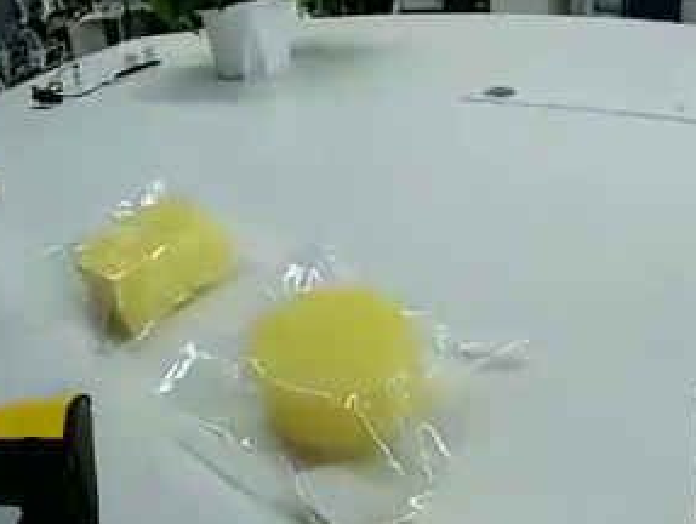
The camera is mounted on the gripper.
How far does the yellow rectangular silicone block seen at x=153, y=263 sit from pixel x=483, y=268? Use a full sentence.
The yellow rectangular silicone block seen at x=153, y=263 lies at a distance from pixel x=483, y=268 of about 203 mm.

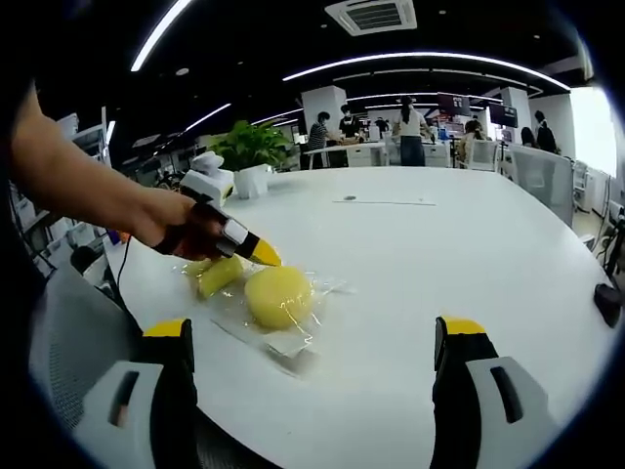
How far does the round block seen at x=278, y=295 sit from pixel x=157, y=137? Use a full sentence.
The round block seen at x=278, y=295 lies at a distance from pixel x=157, y=137 of about 6784 mm.

